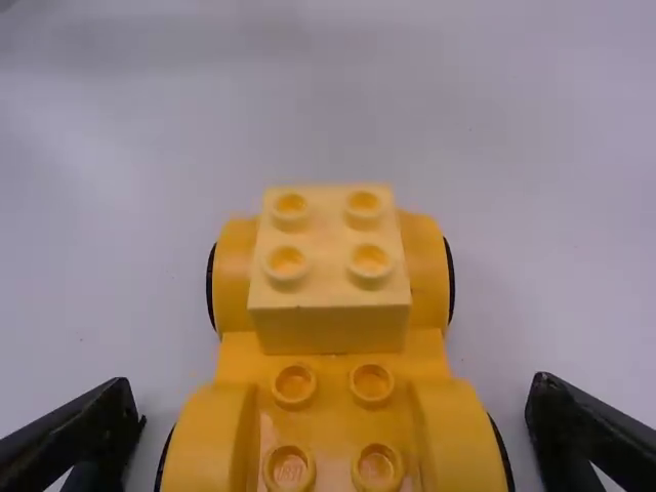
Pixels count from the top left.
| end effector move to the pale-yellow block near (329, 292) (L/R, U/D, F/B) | left: 0.0 inches, up: 1.2 inches and back: 0.1 inches |
